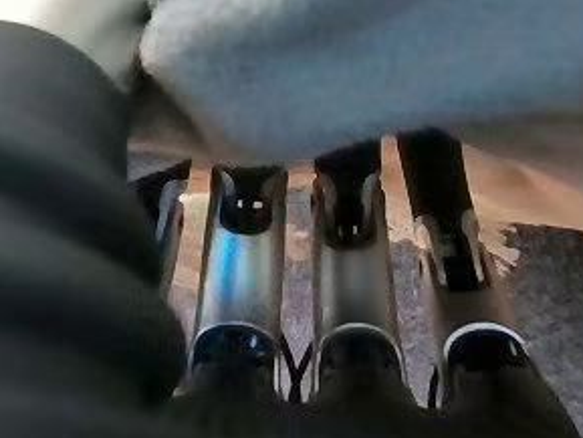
How far away from the viewer does the spot at pixel (184,81) sit? Tell me briefly. I'd say 8.2 cm.
How much greater is the camera distance to the spot at pixel (247,342) than to the spot at pixel (477,5)? Tell me briefly. About 2.5 cm.
If I'm looking through this camera, how far away is the spot at pixel (293,45)? Tell me briefly. 7.5 cm.
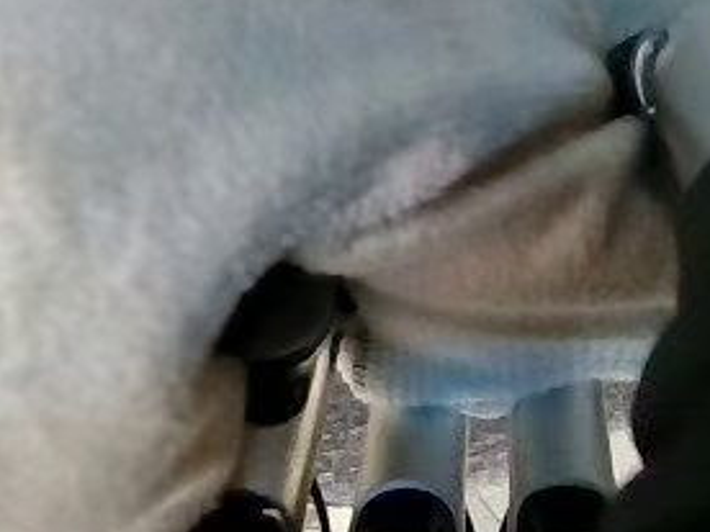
How far away from the viewer does the spot at pixel (73,402) sit? Tell me briefly. I'd say 8.2 cm.
If I'm looking through this camera, how far away is the spot at pixel (410,232)? Tell me briefly. 8.9 cm.
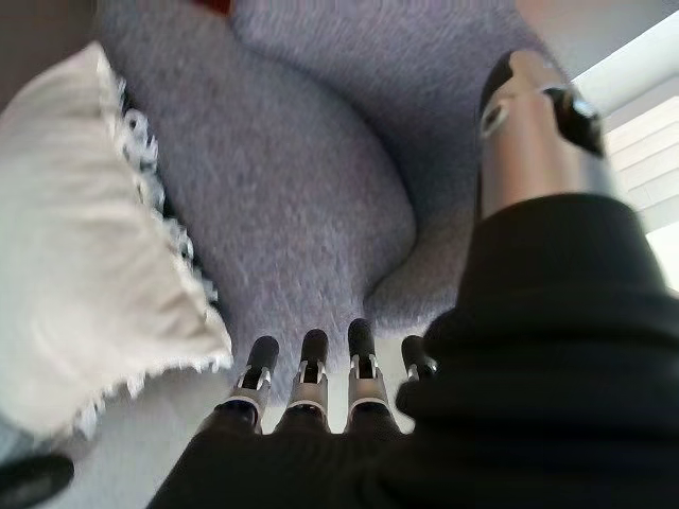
How far away from the viewer does the cushion located at (94,243) sit? Tell me briefly. I'd say 35.5 cm.
If I'm looking through this camera, how far away is the spot at pixel (384,193)? Tell me briefly. 72.2 cm.
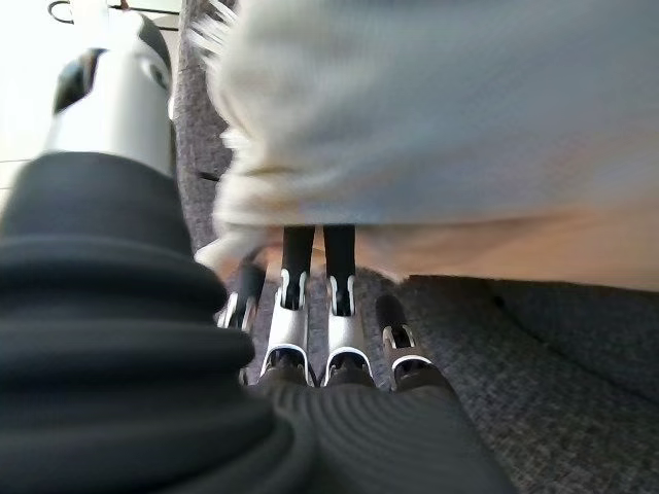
How far away from the viewer does the spot at pixel (204,117) sit? Tell me briefly. I'd say 37.9 cm.
If I'm looking through this camera, how far away is the spot at pixel (203,84)? Tell me briefly. 36.7 cm.
